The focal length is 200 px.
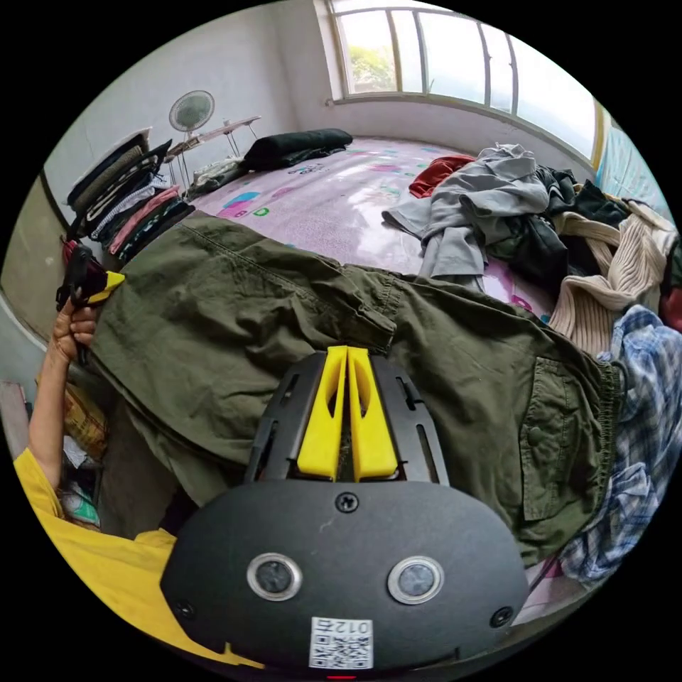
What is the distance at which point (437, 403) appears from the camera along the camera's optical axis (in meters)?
0.19

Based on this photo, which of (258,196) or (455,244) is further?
(258,196)

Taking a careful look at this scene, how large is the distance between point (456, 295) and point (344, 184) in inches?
25.55

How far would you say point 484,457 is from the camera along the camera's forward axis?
14.4cm

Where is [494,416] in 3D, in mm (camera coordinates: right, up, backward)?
(159, -71, -160)

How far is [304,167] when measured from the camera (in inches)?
32.58

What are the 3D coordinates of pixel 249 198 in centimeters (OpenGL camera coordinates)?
(-38.1, 62.2, -65.4)

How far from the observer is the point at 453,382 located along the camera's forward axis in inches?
7.48

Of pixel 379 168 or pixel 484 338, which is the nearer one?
pixel 484 338

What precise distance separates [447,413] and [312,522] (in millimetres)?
184

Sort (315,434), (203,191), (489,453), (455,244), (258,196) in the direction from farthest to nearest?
(203,191), (258,196), (455,244), (489,453), (315,434)

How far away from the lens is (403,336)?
0.729 ft

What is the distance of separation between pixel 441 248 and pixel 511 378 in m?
0.24

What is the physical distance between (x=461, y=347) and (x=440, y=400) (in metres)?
0.07

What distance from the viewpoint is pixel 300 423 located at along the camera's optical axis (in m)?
0.07

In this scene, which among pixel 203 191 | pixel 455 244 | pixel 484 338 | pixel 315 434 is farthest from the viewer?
pixel 203 191

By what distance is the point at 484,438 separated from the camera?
0.15 metres

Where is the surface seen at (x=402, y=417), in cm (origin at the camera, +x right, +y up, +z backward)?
(2.5, -2.8, -7.3)

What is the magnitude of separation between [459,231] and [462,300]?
0.18 metres

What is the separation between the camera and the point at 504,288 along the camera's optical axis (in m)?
0.30

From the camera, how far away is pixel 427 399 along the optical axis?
7.54 inches

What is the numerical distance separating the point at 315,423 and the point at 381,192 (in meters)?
0.71
